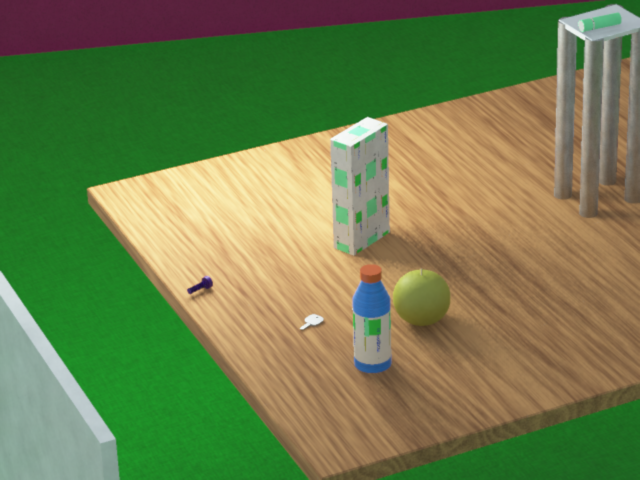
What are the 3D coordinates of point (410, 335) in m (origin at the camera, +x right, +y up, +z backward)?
(0.131, -0.139, -3.223)

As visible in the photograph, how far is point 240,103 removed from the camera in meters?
5.595

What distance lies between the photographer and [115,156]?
536.6 centimetres

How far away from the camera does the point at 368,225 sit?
3.432 m

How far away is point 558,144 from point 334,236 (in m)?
0.392

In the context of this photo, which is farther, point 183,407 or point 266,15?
point 266,15

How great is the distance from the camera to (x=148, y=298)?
15.713 ft

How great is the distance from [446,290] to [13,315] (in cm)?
63.6

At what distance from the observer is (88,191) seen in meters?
3.640

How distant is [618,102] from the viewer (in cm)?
352.8

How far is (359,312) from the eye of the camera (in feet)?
10.162

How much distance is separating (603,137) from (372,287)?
0.650 m

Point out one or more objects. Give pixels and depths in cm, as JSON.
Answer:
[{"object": "box", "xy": [360, 185], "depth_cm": 338.1}, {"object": "bottle", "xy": [371, 322], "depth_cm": 309.8}]

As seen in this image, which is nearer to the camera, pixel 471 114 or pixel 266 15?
pixel 471 114

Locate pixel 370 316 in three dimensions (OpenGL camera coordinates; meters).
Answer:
(0.070, -0.107, -3.093)

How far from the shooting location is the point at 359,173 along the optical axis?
3370 millimetres

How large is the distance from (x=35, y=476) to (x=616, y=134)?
1.098m

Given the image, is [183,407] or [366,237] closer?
[366,237]
